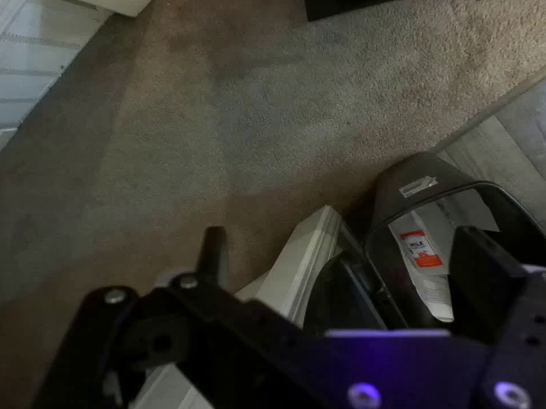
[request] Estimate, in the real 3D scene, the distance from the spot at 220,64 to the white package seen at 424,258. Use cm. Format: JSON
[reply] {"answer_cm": 81.5}
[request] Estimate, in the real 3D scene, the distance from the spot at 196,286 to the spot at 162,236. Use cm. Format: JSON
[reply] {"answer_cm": 140.9}
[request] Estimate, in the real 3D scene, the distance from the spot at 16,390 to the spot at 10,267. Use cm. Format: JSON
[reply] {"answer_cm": 59.5}
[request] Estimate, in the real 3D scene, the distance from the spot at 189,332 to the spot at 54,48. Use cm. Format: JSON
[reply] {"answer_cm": 141.0}
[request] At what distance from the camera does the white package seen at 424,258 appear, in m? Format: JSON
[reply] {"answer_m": 1.016}
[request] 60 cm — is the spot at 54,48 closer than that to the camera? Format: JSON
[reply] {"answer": false}
